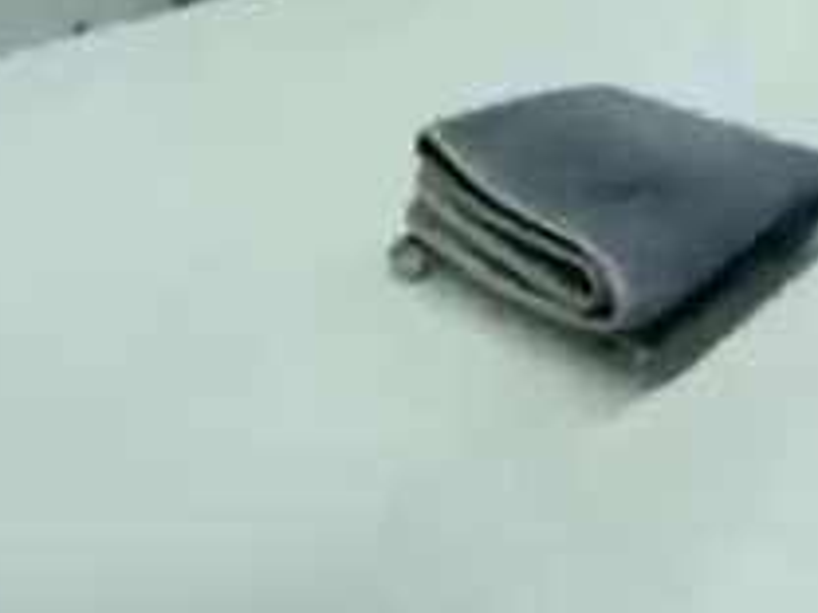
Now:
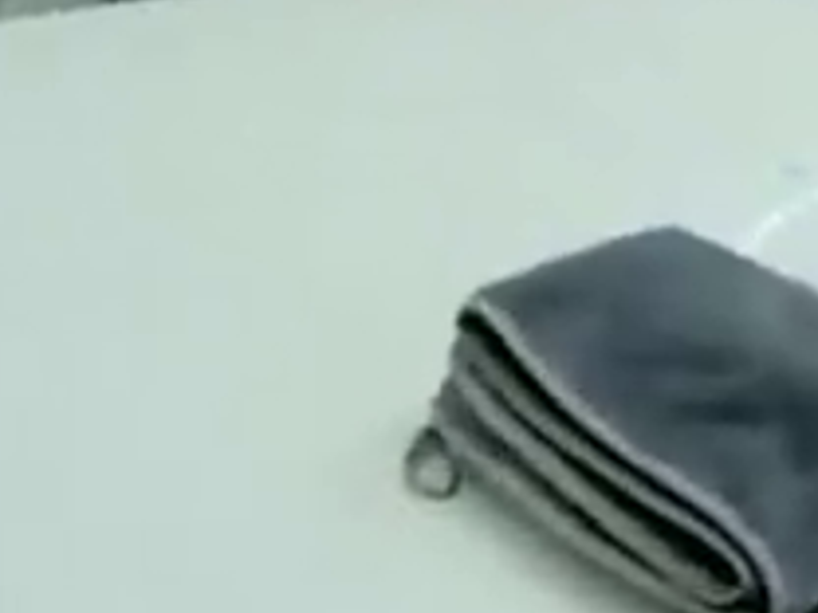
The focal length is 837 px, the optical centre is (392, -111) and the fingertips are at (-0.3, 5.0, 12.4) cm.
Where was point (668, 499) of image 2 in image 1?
[558, 243]
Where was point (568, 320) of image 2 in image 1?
[497, 137]
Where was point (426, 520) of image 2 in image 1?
[405, 297]
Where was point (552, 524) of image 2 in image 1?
[486, 281]
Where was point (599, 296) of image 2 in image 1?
[525, 121]
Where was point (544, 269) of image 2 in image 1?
[485, 109]
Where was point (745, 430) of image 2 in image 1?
[624, 197]
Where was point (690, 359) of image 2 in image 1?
[586, 154]
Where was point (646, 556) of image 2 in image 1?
[544, 287]
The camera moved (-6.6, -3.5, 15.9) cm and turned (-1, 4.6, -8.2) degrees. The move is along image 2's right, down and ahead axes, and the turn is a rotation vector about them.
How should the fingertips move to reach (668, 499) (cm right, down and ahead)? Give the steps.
Same point in image 1: (558, 243)
Lens distortion: too large to triangulate
Depth ≈ 20.7 cm
Right of the camera ≈ 9.0 cm
Down from the camera ≈ 19.8 cm
Offset = (right, down, depth) − fingertips = (9.0, 19.8, 20.7) − (-0.3, 5.0, 12.4) = (9.3, 14.8, 8.3) cm
If I closed now, would that point be between the fingertips? no
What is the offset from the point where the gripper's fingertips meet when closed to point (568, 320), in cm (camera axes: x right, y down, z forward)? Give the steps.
Same point in image 1: (497, 137)
Lens distortion: too large to triangulate
Depth ≈ 29.2 cm
Right of the camera ≈ 6.9 cm
Down from the camera ≈ 16.9 cm
Offset = (right, down, depth) − fingertips = (6.9, 16.9, 29.2) − (-0.3, 5.0, 12.4) = (7.2, 11.9, 16.8) cm
If I closed now, would that point be between the fingertips? no
